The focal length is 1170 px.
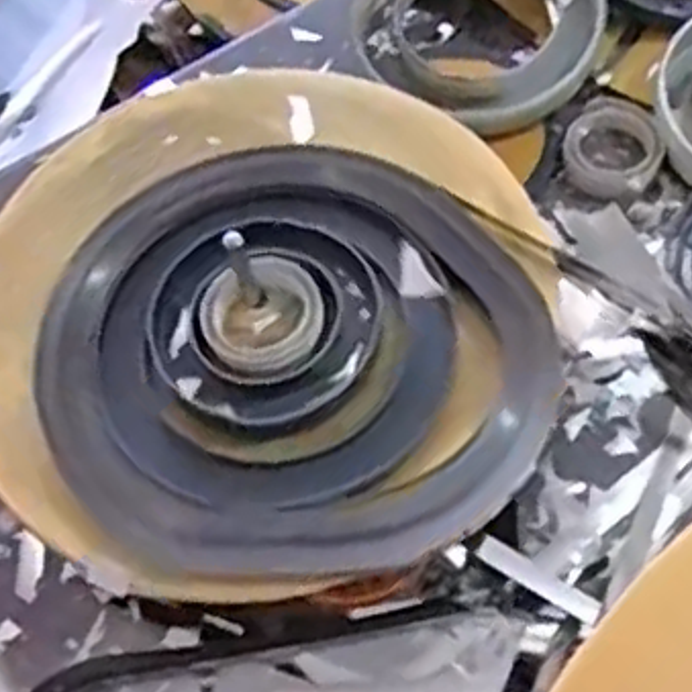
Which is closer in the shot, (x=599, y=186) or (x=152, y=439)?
(x=152, y=439)

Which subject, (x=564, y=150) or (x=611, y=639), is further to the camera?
(x=564, y=150)

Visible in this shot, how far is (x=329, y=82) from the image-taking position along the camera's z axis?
639 millimetres

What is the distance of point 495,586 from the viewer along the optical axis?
556mm

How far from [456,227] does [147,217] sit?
15.4 cm

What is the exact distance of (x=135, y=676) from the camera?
55.3cm

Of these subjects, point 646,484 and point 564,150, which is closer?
point 646,484

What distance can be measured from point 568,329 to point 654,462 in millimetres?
81

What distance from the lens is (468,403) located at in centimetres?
53.8

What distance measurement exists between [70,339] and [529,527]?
0.781 feet

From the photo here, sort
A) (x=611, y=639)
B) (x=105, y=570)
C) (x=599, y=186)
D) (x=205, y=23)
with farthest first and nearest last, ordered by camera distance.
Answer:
1. (x=205, y=23)
2. (x=599, y=186)
3. (x=105, y=570)
4. (x=611, y=639)

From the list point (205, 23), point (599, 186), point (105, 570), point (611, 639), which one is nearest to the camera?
point (611, 639)

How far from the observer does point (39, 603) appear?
58.0 centimetres

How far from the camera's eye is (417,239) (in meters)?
0.59

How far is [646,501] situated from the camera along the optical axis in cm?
57.2

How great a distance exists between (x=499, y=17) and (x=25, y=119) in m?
0.43

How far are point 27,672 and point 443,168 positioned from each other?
32.1 cm

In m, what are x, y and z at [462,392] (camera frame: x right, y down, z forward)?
(0.054, 0.022, 0.542)

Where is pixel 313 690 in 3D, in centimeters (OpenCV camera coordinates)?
(-1.4, 15.8, 54.5)

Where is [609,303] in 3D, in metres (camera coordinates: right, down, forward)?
(0.141, -0.023, 0.615)

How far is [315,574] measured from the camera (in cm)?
51.7

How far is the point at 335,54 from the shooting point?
0.72 m

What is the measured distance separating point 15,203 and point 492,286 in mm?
252
